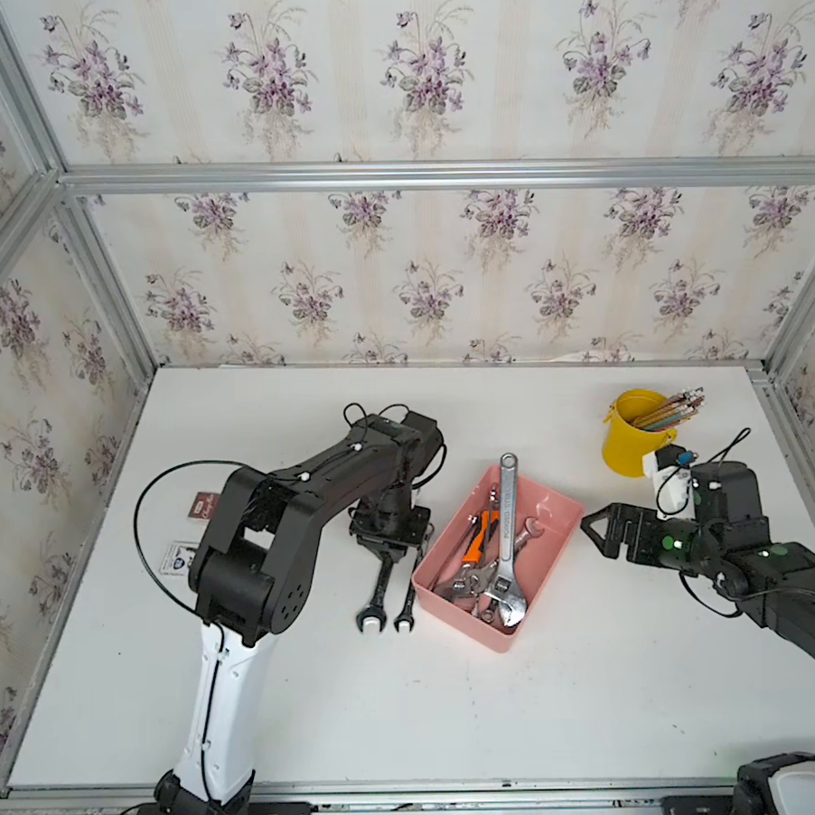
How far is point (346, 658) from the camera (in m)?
0.910
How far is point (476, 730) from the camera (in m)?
0.831
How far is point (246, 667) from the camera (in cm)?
58.8
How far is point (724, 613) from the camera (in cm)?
70.7
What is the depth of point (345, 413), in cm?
78.8
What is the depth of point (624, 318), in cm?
121.1
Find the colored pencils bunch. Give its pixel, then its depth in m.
(675, 410), 0.963 m
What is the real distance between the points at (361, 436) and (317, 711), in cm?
45.7
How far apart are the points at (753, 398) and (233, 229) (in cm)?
94.2
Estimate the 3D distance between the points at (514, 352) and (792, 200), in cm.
51.4
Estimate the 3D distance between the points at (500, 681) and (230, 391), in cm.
73.6
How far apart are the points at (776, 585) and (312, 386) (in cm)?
91.4
